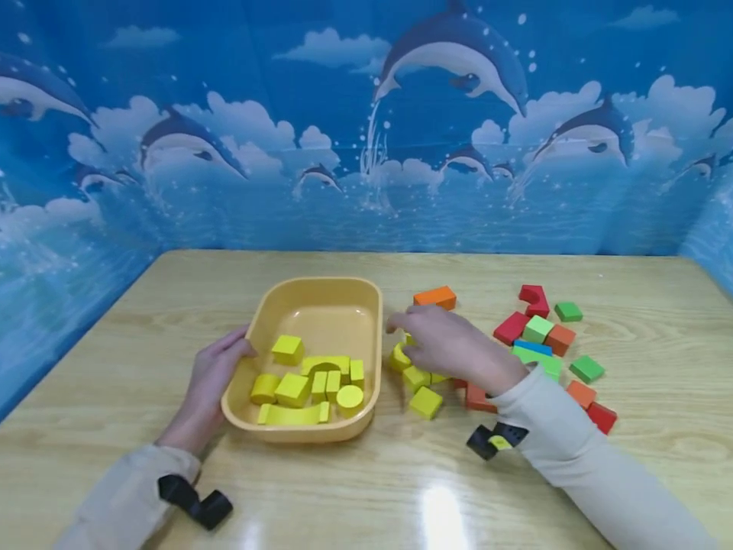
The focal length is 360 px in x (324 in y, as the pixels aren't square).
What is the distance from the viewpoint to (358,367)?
17.53 inches

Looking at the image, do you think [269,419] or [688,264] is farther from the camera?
[688,264]

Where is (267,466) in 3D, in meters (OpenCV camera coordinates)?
(-0.104, 0.225, 0.394)

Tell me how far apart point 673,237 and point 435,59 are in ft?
1.81

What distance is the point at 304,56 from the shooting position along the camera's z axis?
0.44m

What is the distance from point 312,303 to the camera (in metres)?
0.52

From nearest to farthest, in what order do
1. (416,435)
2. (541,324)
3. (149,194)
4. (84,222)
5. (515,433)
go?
(515,433) < (416,435) < (541,324) < (84,222) < (149,194)

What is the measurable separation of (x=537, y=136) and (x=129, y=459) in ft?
2.00

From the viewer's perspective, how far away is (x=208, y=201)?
0.64m

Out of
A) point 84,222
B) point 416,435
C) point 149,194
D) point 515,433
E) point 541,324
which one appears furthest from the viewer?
point 149,194

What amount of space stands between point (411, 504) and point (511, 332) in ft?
0.88

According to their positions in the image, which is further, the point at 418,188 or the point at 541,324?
the point at 418,188

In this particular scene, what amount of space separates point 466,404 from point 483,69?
45.5cm

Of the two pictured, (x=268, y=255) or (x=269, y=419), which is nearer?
(x=269, y=419)

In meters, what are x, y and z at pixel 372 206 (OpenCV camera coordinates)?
(0.011, -0.126, 0.605)

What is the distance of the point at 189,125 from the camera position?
0.54 meters

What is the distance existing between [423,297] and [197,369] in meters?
0.31

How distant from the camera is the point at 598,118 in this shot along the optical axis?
47.2 cm

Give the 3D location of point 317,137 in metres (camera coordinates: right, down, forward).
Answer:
(-0.068, -0.214, 0.519)

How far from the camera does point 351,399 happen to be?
16.19 inches

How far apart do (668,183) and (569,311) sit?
10.87 inches

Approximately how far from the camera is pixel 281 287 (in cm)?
51.5

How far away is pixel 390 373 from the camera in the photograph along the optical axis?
468 millimetres
